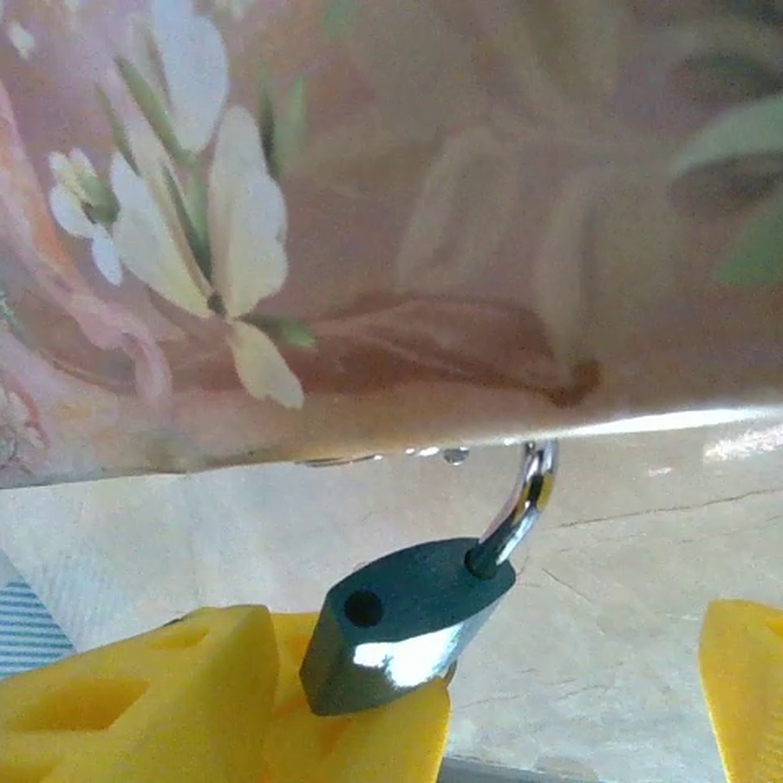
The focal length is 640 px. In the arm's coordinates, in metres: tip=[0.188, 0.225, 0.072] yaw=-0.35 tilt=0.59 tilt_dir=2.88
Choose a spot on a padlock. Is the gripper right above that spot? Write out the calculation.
Padlock: at (405, 617)
Where the gripper would land: (647, 433)
Error right in the picture ≈ -0.003 m
Error up in the picture ≈ 0.014 m (measured parallel to the ground, though from here the point appears below the landing spot)
Picture right, in the arm's axes = (cos(yaw), sin(yaw)) = (cos(-0.35), sin(-0.35)) = (0.939, -0.343)
Picture up, in the arm's axes = (-sin(yaw), cos(yaw)) = (0.343, 0.939)
Move = error right · picture right + error up · picture up = -0.003 · (0.939, -0.343) + 0.014 · (0.343, 0.939) = (0.002, 0.014) m
New position = tip + move = (0.188, 0.225) + (0.002, 0.014) = (0.190, 0.239) m
Distance to move = √(0.002² + 0.014²) = 0.014 m
Lined up (within 0.02 m)? 0.014 < 0.02, so yes
